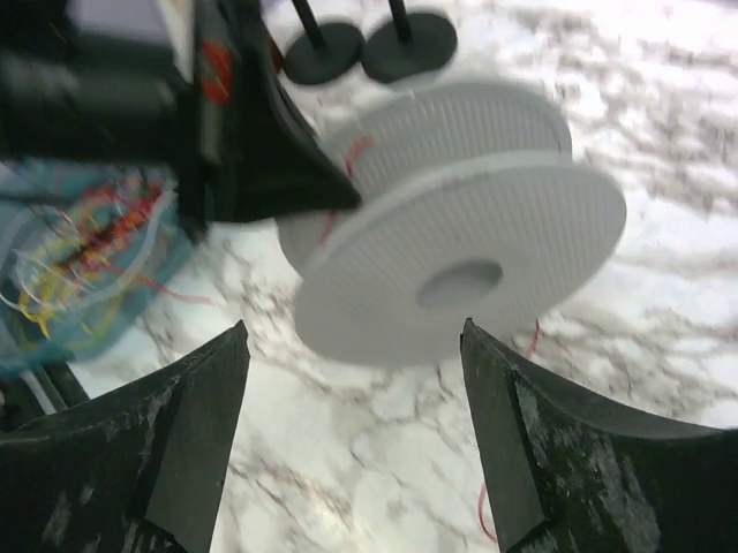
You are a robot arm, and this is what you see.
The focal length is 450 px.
Give the depth of pixel (573, 366) relative to the camera.
A) 34.6cm
B) 52.2cm
Answer:
A)
Depth to pixel (178, 247), please.
A) 49.2cm
B) 98.5cm
Answer:
A)
Estimate the depth separation of pixel (128, 228) relative to pixel (657, 224).
A) 50.4cm
B) 13.9cm
C) 26.4cm
Answer:
B)
